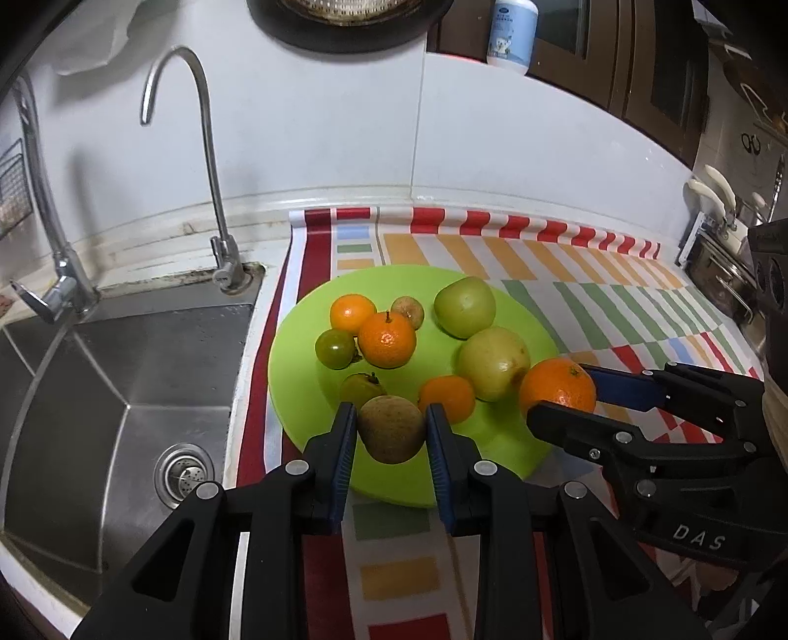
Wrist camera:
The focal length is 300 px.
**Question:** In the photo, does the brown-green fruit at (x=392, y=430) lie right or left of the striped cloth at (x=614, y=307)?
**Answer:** Left.

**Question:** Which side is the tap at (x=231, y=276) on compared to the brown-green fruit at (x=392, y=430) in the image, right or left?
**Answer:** Left.

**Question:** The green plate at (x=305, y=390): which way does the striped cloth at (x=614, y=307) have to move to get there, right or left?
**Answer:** Left.

